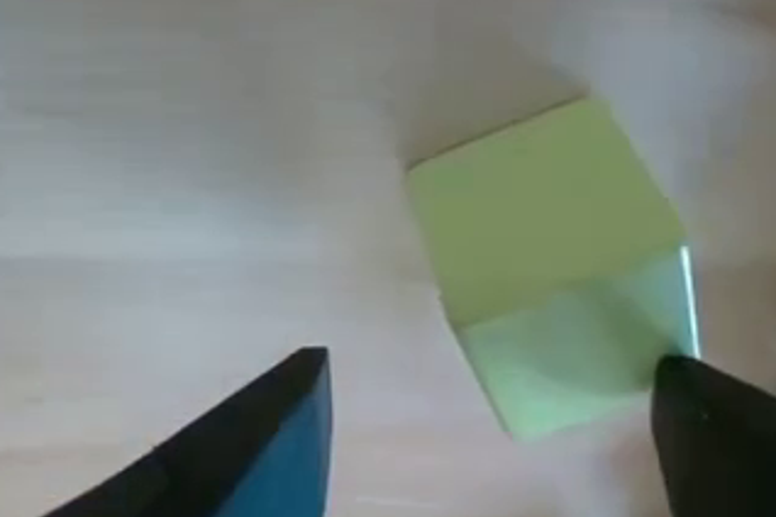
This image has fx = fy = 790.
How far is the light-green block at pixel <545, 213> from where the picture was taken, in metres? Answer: roughly 0.099m
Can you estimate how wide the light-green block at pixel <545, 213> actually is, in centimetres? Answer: roughly 3.0cm
